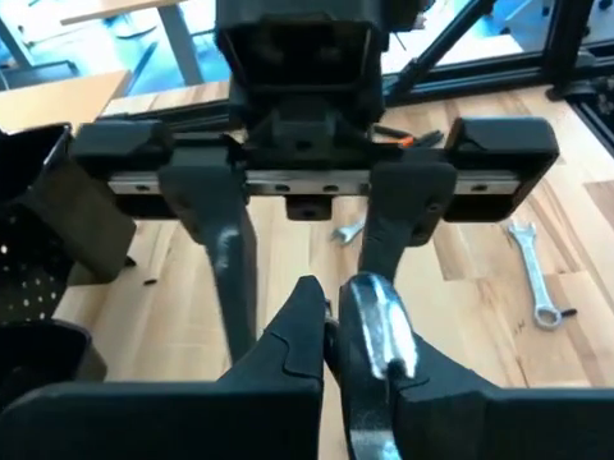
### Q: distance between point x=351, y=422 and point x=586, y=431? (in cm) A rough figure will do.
About 4 centimeters.

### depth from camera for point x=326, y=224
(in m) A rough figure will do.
About 0.49 meters.

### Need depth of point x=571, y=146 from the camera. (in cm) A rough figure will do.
About 52 centimeters.

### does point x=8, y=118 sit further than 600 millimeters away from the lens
Yep.

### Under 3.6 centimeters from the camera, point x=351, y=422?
Nope.

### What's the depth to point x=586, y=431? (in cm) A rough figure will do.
About 4 centimeters.

